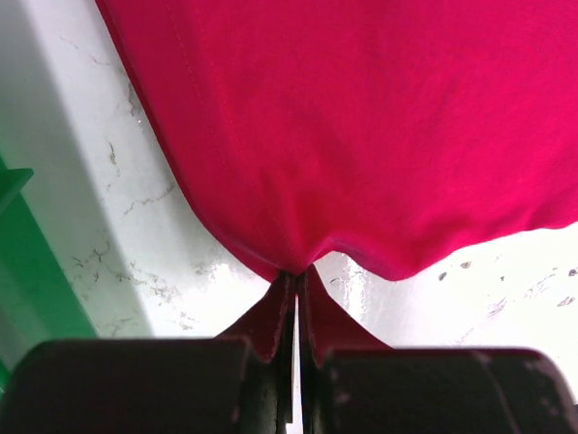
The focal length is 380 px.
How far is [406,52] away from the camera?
0.114m

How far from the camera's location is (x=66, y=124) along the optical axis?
0.373ft

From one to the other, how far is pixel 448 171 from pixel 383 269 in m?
0.050

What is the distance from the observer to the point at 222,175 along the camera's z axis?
12.6cm

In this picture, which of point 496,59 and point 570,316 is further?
point 570,316

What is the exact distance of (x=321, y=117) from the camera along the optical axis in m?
0.123

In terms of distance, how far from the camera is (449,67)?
4.70 inches

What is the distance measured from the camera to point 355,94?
12.0 cm

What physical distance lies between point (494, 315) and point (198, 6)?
0.678ft

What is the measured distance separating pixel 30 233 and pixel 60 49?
61mm

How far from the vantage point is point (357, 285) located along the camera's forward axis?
0.174 m

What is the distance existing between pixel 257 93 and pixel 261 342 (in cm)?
7.4

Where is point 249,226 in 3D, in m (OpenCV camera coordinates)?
(-0.014, 0.003, 0.135)

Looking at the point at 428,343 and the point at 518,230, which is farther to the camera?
the point at 428,343

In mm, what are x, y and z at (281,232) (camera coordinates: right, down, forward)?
(-3, 6, 137)

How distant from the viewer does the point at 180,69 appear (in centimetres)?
10.6

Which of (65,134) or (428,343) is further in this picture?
(428,343)

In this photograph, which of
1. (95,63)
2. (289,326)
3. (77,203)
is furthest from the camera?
(77,203)

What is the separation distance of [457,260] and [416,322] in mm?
43

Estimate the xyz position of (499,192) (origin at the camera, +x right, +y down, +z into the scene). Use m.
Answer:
(0.085, -0.010, 0.150)

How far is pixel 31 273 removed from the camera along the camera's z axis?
0.407ft

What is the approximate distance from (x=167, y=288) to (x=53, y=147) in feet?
0.220

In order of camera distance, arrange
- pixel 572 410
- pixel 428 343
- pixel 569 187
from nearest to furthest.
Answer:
pixel 572 410
pixel 569 187
pixel 428 343
